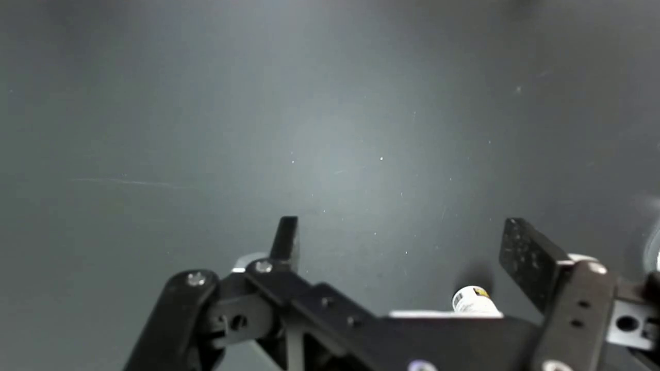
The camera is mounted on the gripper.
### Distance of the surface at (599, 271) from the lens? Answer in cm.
About 11.4 cm from the camera.

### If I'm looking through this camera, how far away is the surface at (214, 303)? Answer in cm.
Looks like 10.4 cm.

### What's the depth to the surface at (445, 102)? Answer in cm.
Approximately 49.6 cm.

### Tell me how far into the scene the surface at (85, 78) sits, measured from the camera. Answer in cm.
Roughly 49.0 cm from the viewpoint.

